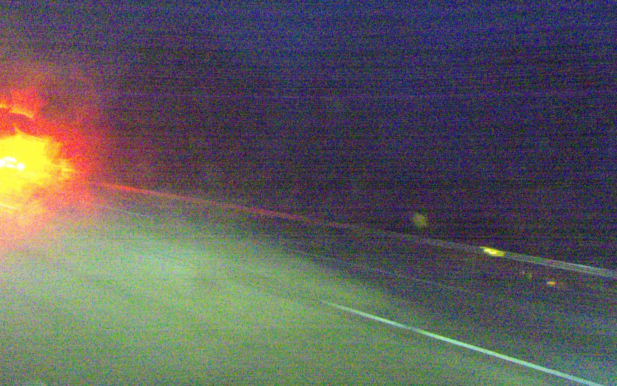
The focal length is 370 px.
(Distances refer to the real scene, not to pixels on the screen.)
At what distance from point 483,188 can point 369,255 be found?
73.7 ft

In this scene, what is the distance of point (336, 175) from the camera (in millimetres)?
32636

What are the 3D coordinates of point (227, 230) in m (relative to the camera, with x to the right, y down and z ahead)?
(-3.34, 1.47, 15.48)

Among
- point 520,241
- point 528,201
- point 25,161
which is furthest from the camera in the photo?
point 25,161

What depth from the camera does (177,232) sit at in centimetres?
1162

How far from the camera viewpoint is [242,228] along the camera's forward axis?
15290 millimetres

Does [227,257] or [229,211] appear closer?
[227,257]

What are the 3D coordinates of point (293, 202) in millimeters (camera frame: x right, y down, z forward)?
(-1305, 787, 34026)

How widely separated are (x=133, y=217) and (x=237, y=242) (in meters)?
5.25

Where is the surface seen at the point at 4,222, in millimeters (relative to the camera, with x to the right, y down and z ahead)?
(-7330, 683, 9321)

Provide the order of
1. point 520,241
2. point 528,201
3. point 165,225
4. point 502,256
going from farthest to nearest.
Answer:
point 520,241 > point 528,201 > point 502,256 > point 165,225

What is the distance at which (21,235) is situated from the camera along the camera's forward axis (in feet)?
25.9

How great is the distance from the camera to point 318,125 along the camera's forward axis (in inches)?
1058

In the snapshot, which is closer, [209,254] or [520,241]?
[209,254]

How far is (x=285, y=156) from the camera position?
110 ft

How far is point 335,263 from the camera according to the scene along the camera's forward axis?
966cm

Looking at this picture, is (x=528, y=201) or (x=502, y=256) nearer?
(x=502, y=256)

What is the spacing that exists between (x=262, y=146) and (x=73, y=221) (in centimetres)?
2174

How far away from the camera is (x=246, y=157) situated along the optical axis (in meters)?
36.9

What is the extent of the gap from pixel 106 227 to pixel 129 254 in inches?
156

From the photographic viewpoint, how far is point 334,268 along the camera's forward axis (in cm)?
883

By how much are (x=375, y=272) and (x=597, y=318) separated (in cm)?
465

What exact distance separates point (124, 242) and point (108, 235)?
869mm
